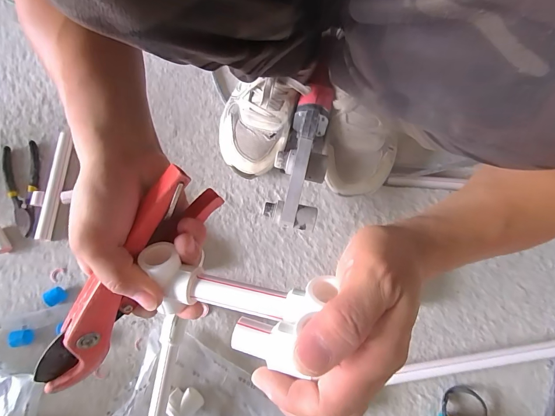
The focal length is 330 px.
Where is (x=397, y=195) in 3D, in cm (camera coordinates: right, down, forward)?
(19.3, -2.0, 53.5)

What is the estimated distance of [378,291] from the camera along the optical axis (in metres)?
0.177

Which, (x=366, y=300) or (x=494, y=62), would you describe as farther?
(x=366, y=300)

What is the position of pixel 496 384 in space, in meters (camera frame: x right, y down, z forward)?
(0.308, 0.248, 0.470)

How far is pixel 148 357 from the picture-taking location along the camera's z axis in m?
0.440

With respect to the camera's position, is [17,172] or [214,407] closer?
[214,407]

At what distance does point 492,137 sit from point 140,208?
21.9 cm

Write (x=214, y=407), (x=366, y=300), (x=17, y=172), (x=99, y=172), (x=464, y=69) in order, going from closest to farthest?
1. (x=464, y=69)
2. (x=366, y=300)
3. (x=99, y=172)
4. (x=214, y=407)
5. (x=17, y=172)

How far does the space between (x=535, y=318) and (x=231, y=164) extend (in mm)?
511

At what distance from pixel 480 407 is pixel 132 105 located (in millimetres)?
566

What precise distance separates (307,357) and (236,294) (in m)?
0.088

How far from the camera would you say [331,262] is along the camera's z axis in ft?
1.668

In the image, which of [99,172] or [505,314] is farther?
[505,314]

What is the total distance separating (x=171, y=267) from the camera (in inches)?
9.44

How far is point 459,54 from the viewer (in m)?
0.140

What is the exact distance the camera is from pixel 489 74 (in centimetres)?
13.2

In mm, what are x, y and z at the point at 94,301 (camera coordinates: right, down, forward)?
(-138, 70, 244)

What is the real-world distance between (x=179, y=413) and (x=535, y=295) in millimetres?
539

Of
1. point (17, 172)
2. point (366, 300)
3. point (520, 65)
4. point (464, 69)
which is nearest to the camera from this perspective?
point (520, 65)

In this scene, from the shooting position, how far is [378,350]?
174mm

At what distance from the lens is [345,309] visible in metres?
0.172

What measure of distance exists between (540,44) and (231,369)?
0.479 metres

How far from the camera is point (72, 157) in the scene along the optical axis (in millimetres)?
540
